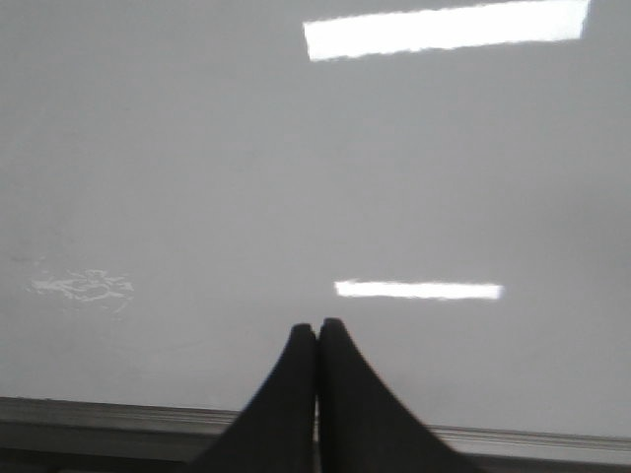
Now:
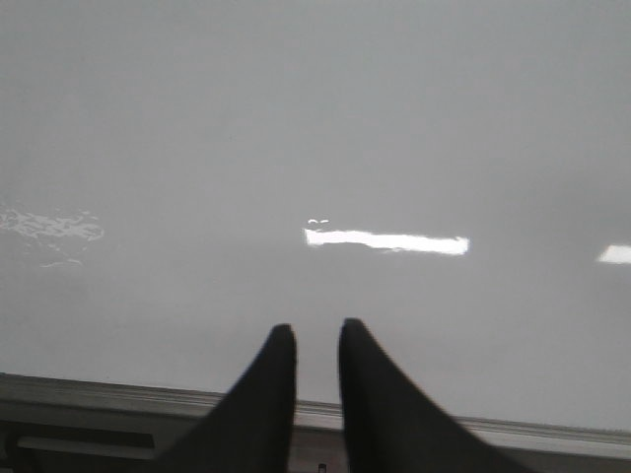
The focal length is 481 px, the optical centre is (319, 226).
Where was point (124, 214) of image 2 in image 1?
[162, 245]
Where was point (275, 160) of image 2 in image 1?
[297, 189]
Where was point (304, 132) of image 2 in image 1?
[323, 163]
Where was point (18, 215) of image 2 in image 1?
[67, 250]
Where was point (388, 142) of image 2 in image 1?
[401, 168]
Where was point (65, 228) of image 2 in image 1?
[109, 260]
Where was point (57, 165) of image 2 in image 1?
[103, 203]
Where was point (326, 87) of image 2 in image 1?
[342, 122]
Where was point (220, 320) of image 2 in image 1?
[250, 341]
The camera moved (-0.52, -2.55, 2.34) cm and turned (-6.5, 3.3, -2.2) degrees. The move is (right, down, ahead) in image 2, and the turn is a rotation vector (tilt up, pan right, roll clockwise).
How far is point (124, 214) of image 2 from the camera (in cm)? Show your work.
In image 1: (162, 245)
Lens distortion: small
Corrected for the turn = (162, 245) rotated by (6.5, -3.3, 2.2) degrees = (131, 183)
Disparity in y = 183 - 214 = -31 px
Pixels from centre = 183 - 226 = -43 px
Depth = (focal length × move down - pixels from centre × move ahead) / disparity = (481 × (-2.55) - (-43) × 2.34) / (-31) = (-1226.55 - (-100.62)) / (-31) = -1125.93 / (-31) = 36.3 cm
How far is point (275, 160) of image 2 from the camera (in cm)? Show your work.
In image 1: (297, 189)
Lens distortion: small
Corrected for the turn = (297, 189) rotated by (6.5, -3.3, 2.2) degrees = (271, 132)
Disparity in y = 132 - 160 = -28 px
Pixels from centre = 132 - 226 = -94 px
Depth = (focal length × move down - pixels from centre × move ahead) / disparity = (481 × (-2.55) - (-94) × 2.34) / (-28) = (-1226.55 - (-219.96)) / (-28) = -1006.59 / (-28) = 35.9 cm
